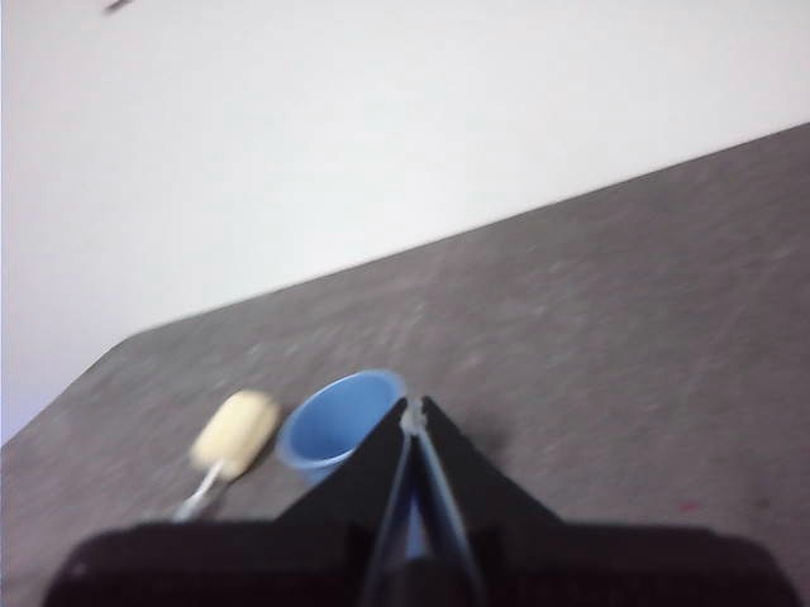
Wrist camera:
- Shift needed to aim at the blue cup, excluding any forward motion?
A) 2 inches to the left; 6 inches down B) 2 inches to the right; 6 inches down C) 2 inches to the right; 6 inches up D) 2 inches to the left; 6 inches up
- A
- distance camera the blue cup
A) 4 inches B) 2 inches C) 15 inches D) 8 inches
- C
